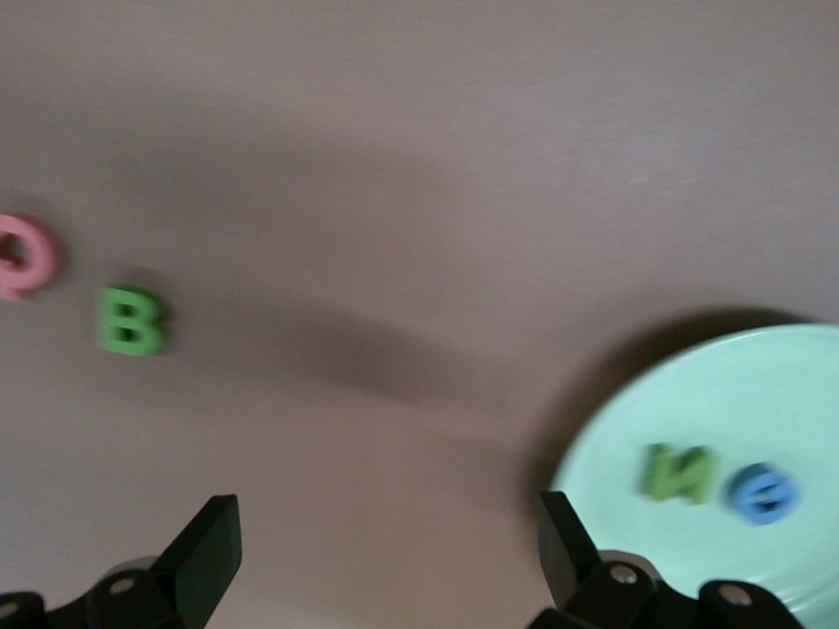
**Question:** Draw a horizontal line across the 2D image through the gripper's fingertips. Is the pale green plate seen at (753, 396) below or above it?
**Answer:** Above.

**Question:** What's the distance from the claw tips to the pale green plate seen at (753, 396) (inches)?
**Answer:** Roughly 7.4 in.

